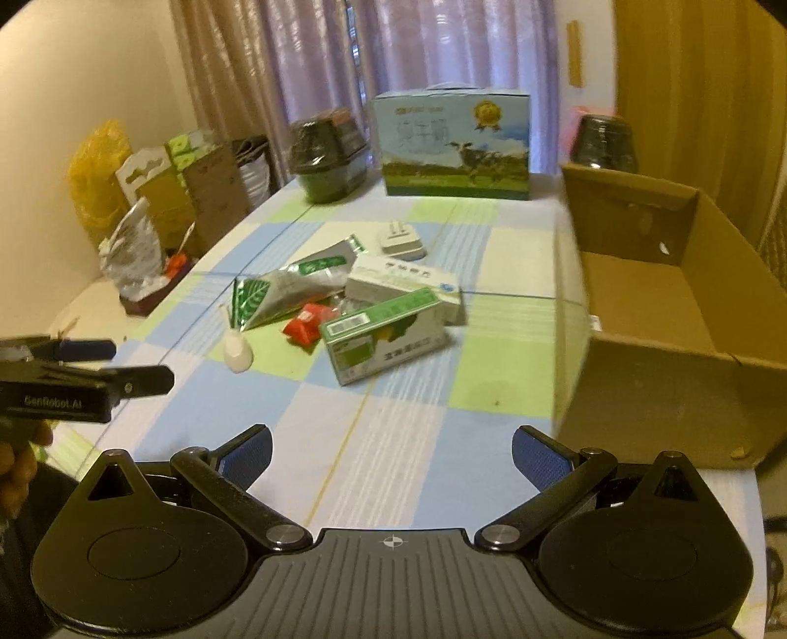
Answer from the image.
Input: Out of the green medicine box at pixel (x=370, y=340) and the cardboard box at pixel (x=463, y=143), which is the smaller object in actual size?
Output: green medicine box
Input: Would carrying the cardboard box at pixel (x=463, y=143) to the green medicine box at pixel (x=370, y=340) move it farther from the camera or closer to the camera?
Output: closer
Input: Which vertical direction in the frame gets the cardboard box at pixel (x=463, y=143) over to the green medicine box at pixel (x=370, y=340)?
Output: down
